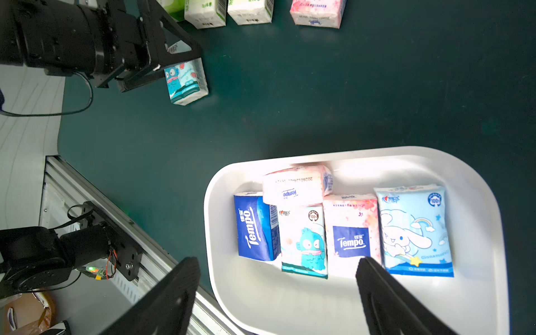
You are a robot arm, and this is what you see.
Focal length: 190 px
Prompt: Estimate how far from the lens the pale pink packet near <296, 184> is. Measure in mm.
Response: Approximately 163 mm.

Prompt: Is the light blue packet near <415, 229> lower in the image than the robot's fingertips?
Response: Nope.

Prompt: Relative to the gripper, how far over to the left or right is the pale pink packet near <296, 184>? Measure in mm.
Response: 18 mm to the right.

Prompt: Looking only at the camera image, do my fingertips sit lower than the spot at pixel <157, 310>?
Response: Nope.

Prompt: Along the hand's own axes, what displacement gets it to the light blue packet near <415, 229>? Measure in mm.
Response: 123 mm to the right; 34 mm down; 65 mm forward.

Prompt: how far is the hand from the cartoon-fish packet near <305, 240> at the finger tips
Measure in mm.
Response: Approximately 117 mm.

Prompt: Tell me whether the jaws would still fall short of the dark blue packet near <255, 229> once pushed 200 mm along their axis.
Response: Nope.

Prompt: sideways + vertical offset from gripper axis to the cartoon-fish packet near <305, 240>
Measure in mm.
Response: 33 mm to the right; 71 mm down.

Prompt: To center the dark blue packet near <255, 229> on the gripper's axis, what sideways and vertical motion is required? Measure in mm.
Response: 23 mm to the left; 75 mm down.

